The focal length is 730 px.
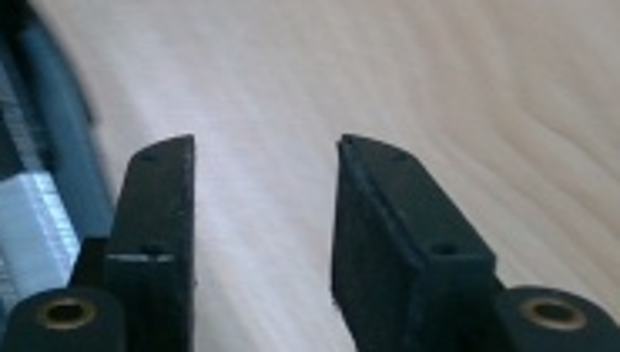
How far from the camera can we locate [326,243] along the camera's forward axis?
197 millimetres

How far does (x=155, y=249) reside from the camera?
7.6 cm

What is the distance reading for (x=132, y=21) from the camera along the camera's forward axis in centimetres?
21.9

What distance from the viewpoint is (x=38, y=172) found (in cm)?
15.3

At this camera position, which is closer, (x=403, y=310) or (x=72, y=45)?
(x=403, y=310)

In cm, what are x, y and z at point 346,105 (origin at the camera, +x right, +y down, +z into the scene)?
(1.0, -2.1, 21.5)

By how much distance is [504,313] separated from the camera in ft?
0.233

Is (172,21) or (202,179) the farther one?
(172,21)

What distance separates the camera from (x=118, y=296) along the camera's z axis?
0.074 m

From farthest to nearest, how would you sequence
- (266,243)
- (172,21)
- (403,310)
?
1. (172,21)
2. (266,243)
3. (403,310)

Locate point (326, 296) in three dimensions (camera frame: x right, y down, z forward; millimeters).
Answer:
(3, 31, 192)

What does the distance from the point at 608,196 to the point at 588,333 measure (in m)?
0.155

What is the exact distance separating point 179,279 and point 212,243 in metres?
0.119

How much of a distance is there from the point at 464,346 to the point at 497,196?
0.138 m

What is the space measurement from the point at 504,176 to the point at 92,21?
129mm

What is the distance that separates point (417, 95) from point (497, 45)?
0.032m

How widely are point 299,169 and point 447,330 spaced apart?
0.132m

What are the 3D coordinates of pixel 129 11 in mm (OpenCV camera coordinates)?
(-57, -51, 220)

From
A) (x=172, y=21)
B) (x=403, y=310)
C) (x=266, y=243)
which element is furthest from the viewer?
(x=172, y=21)

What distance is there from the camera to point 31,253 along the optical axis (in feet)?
0.472

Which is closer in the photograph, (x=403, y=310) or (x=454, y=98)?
(x=403, y=310)

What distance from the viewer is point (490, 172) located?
0.695 ft

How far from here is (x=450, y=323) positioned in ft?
0.248
